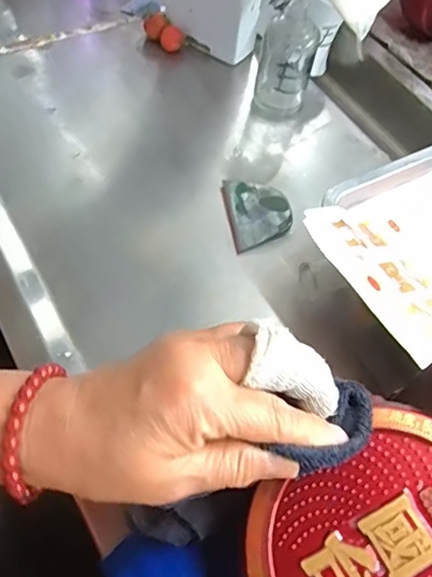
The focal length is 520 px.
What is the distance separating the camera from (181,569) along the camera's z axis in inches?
11.22

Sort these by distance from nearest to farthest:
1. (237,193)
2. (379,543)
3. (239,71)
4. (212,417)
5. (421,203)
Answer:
1. (212,417)
2. (379,543)
3. (421,203)
4. (237,193)
5. (239,71)

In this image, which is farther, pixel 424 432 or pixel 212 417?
pixel 424 432

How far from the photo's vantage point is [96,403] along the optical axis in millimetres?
230

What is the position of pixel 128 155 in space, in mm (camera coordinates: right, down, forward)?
(-122, -186, 729)

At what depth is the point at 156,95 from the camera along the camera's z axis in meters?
0.67

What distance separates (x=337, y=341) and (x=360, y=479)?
0.782 feet

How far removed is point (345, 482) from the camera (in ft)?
0.83

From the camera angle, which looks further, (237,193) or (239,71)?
(239,71)

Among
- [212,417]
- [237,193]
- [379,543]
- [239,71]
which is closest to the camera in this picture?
[212,417]

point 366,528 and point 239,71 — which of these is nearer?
point 366,528

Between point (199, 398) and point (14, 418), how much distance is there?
0.08m

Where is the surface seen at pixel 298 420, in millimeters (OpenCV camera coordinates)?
(38, 60, 239)

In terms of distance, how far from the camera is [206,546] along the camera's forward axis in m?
0.28

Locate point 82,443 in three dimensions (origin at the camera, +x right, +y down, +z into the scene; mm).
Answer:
(-57, 66, 224)

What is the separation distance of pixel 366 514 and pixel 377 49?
0.55m

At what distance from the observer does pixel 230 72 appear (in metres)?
0.63

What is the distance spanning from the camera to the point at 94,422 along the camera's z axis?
0.23 metres

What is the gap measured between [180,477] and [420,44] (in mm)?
617

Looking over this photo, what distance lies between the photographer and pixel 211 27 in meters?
0.61

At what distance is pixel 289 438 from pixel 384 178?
0.966 feet

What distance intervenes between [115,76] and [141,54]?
0.04 metres

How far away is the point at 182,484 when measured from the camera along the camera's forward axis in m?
0.23
